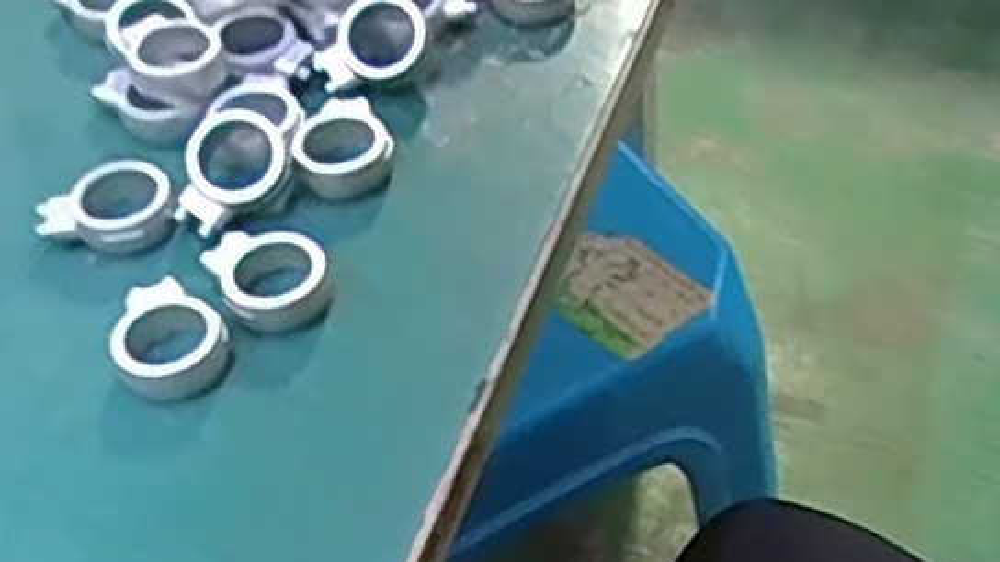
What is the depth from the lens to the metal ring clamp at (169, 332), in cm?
32.8
